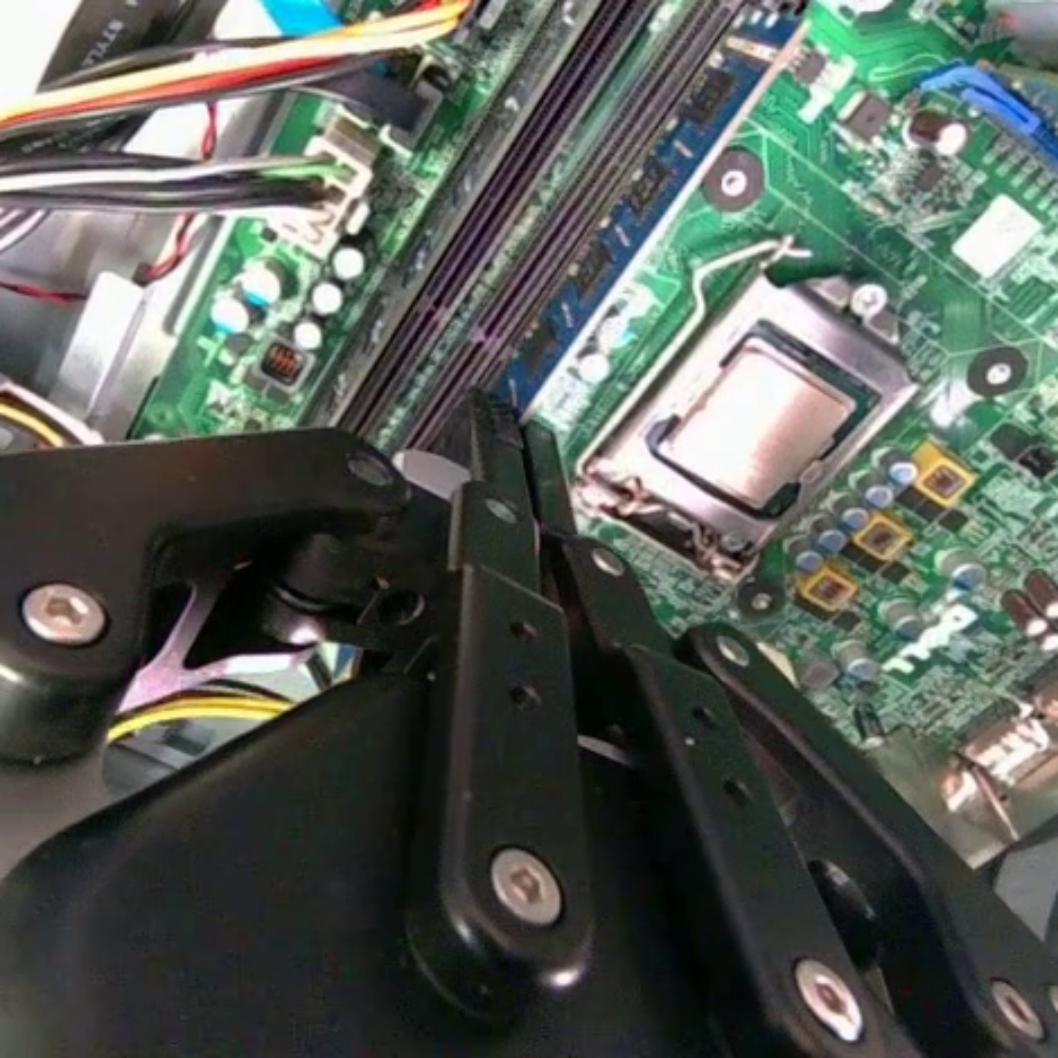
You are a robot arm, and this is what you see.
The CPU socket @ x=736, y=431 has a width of 2.6 inches.
